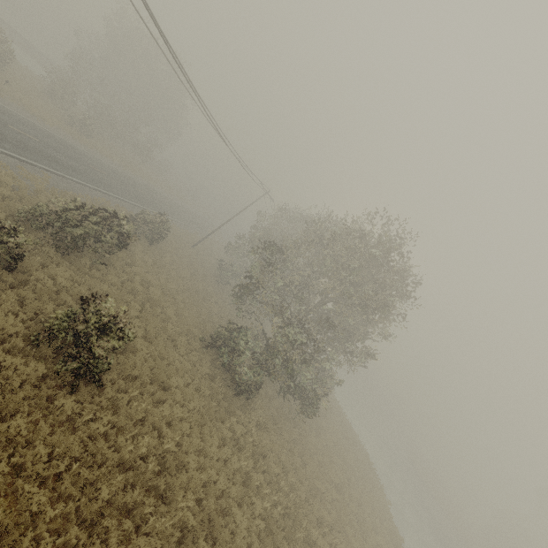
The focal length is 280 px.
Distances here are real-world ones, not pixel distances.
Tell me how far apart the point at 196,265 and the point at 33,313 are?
19.9 m

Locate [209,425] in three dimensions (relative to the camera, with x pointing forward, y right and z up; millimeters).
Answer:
(14204, -3170, -7533)

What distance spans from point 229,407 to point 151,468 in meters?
7.06

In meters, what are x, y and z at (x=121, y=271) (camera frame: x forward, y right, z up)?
(17.85, -9.55, 0.15)

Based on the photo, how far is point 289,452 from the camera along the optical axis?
18.0 metres

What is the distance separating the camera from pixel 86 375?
9.87 meters

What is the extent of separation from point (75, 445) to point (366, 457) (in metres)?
30.5

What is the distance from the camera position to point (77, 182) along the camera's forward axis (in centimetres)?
2231

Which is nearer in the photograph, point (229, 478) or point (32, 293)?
point (32, 293)

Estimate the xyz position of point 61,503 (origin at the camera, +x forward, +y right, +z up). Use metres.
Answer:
(7.43, -5.47, -5.91)

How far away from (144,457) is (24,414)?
4.18 meters

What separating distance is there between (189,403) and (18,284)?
29.5 feet

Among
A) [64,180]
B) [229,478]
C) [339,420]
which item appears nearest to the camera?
[229,478]

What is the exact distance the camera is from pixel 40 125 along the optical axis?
25.0 m

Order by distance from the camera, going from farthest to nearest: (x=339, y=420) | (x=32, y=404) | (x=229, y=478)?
(x=339, y=420), (x=229, y=478), (x=32, y=404)

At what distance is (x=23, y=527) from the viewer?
6.69m

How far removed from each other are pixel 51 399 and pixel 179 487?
5187mm

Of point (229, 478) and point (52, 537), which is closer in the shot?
point (52, 537)

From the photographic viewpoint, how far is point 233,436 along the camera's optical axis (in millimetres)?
15057

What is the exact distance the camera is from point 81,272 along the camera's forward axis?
1466 centimetres

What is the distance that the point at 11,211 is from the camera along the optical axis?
13.7m

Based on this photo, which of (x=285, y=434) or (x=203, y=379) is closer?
(x=203, y=379)
